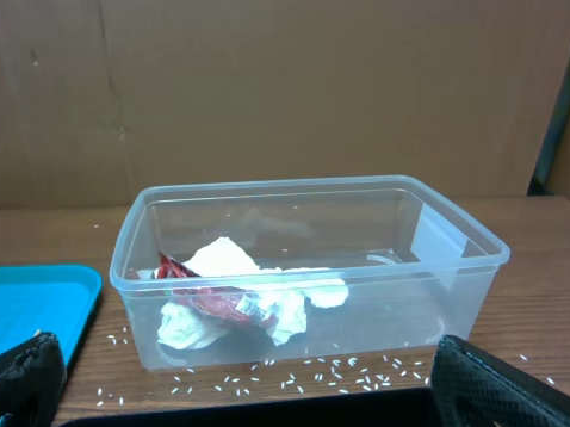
gripper to the red wrapper: go left or go right?
Answer:
Pretty sure it's left.
